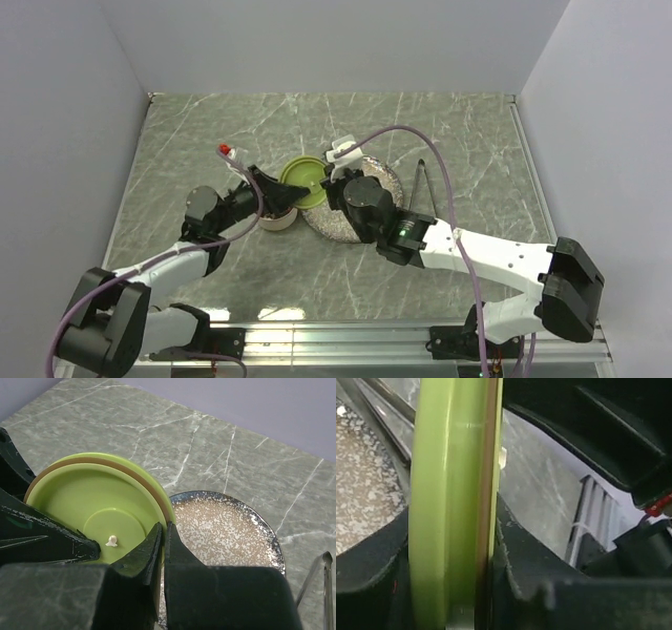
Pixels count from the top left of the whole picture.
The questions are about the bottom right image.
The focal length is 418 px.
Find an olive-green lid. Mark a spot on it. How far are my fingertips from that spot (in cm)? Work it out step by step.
Where the fingertips would meet: at (461, 497), depth: about 14.9 cm
Olive-green lid: at (448, 456), depth: about 8.5 cm
Forward = object depth - fingertip depth = 8.5 - 14.9 = -6.4 cm
Right of the fingertips: about 0.0 cm
Down from the fingertips: about -1.6 cm
Total distance = sqrt(forward^2 + right^2 + down^2) = sqrt((-6.4)^2 + 0.0^2 + (-1.6)^2) = 6.6 cm
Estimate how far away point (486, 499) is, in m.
0.09
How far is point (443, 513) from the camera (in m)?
0.08
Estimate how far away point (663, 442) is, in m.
0.17
